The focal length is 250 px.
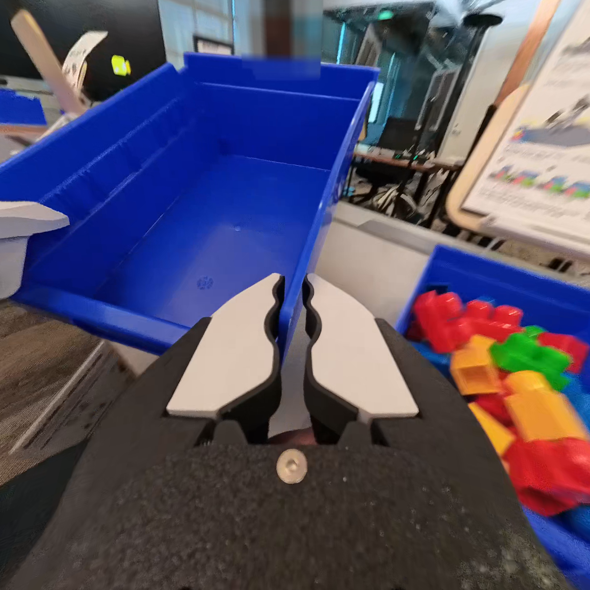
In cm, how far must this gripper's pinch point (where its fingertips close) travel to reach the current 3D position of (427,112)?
204.2

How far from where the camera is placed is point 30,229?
15.7 centimetres

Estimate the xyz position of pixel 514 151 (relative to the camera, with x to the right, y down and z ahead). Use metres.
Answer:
(0.344, -0.225, 0.388)

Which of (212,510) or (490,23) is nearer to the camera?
(212,510)

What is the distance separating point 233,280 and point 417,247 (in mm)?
535

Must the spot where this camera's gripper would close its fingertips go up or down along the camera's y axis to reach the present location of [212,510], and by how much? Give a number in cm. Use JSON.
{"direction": "down", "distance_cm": 4.7}

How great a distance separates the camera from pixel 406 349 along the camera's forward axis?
8.1 cm

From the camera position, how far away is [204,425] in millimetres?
60

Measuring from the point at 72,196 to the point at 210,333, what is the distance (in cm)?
19.6

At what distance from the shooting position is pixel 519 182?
38.2 cm

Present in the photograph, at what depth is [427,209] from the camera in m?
2.571

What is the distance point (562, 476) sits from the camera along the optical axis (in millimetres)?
176

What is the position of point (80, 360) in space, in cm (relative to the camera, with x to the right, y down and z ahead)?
(-92.3, 28.2, 106.7)

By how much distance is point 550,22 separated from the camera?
10.168ft

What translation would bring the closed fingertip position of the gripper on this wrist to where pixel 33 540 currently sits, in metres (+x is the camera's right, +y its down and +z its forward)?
(-0.180, 0.178, 0.027)

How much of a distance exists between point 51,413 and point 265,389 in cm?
56.3

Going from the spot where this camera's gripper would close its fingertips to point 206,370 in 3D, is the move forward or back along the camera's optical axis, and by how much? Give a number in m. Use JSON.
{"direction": "back", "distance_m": 0.070}

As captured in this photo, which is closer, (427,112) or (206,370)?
(206,370)

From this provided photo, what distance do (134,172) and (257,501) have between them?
286 mm

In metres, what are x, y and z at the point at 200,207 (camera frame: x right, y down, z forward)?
(-0.108, -0.100, 0.284)

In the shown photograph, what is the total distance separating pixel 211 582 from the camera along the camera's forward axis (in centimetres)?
3.7

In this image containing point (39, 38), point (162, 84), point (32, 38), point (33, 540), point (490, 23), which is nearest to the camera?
point (33, 540)

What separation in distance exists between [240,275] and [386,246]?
460mm

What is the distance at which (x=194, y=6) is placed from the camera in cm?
400.7

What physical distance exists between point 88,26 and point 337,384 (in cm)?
415.0

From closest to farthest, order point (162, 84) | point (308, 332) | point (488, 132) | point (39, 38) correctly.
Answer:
1. point (308, 332)
2. point (162, 84)
3. point (488, 132)
4. point (39, 38)

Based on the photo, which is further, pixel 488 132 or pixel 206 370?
pixel 488 132
